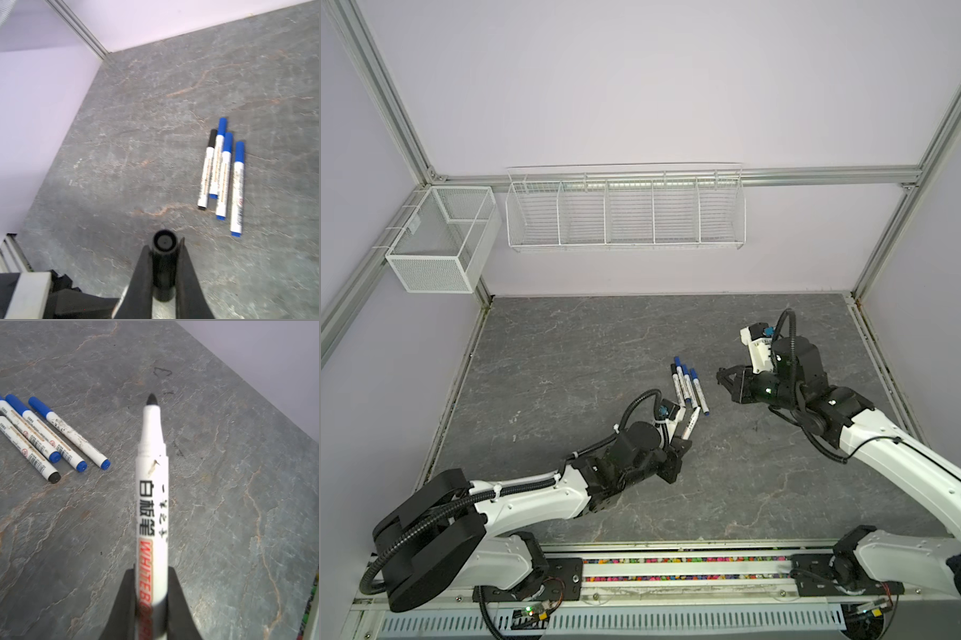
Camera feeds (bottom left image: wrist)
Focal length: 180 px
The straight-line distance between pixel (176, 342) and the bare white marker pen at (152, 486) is 54 cm.
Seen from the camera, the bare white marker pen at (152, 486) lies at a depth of 6 cm.
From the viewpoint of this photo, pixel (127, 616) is 7 cm away.
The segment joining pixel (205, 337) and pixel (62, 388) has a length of 47 cm.
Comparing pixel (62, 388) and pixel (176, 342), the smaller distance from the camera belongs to pixel (62, 388).
